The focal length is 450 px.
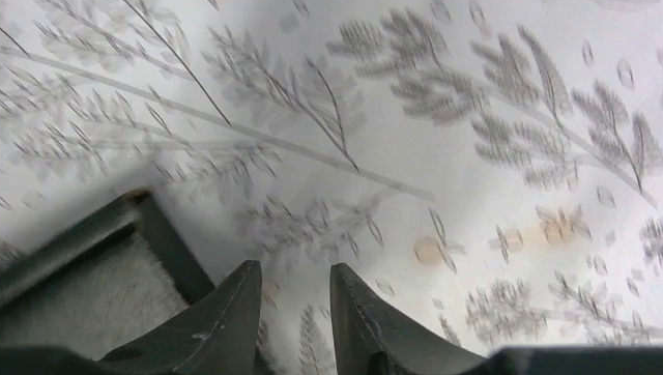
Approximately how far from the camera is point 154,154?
14.2cm

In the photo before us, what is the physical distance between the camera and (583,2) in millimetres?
134

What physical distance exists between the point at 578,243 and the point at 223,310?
11.8 centimetres

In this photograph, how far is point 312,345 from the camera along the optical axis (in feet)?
0.521

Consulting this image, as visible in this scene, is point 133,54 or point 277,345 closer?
point 133,54

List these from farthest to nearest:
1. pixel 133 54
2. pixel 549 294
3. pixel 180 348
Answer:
pixel 549 294 > pixel 133 54 > pixel 180 348

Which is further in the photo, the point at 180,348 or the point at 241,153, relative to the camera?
the point at 241,153

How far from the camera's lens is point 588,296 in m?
0.155

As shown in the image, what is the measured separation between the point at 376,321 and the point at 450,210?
0.067 m

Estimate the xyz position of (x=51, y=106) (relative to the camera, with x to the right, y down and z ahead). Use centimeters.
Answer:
(-9.0, -2.6, 13.7)

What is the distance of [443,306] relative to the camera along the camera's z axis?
0.155 metres

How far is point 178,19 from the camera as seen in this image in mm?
132

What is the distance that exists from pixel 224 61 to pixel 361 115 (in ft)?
0.146

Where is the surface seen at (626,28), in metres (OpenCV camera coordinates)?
(0.083, -0.045, 0.136)

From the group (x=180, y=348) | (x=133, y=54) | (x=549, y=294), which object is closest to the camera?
(x=180, y=348)

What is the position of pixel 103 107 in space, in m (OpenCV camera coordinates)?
(-0.072, -0.025, 0.138)

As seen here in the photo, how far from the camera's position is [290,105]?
5.47 inches

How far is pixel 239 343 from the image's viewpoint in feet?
0.325

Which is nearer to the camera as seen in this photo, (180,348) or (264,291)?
(180,348)

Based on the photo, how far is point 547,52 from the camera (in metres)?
0.137

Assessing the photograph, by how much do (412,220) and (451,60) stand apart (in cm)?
5.0

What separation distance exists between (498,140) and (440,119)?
1.9cm
